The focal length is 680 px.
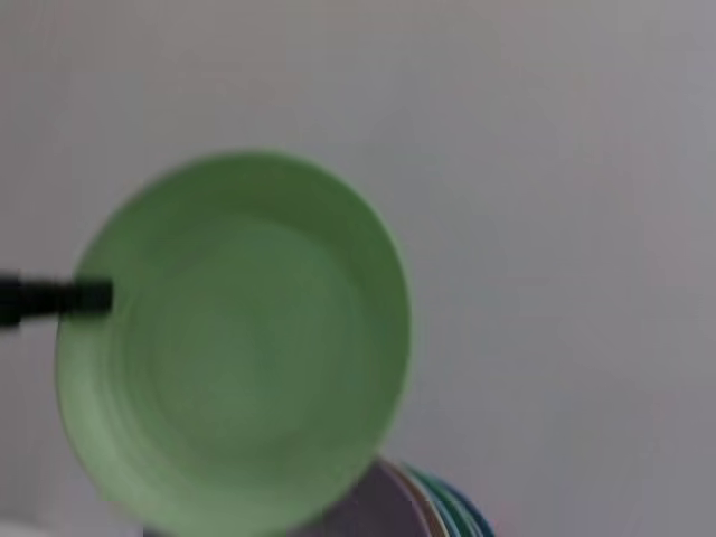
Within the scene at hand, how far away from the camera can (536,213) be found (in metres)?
0.63

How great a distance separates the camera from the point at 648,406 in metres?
0.54

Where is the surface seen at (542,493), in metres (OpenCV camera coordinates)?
(0.142, 0.180, 0.548)

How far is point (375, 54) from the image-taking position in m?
0.67

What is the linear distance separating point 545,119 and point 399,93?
14.1cm

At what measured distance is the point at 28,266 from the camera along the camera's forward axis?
667mm

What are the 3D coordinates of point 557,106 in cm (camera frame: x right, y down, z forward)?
(18.0, -15.3, 63.8)

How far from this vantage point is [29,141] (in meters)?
0.69

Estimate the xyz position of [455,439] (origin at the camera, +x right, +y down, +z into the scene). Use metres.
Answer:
(0.078, 0.146, 0.586)

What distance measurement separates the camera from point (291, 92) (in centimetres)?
67.0

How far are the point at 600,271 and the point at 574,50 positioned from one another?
212 mm

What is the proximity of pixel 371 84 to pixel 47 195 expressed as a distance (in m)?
0.34

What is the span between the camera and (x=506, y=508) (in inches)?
21.78

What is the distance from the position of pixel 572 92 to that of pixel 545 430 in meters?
0.31

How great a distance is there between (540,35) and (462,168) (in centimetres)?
14.4

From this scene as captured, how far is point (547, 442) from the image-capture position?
0.56 m

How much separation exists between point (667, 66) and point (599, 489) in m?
0.38

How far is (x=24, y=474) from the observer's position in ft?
2.12
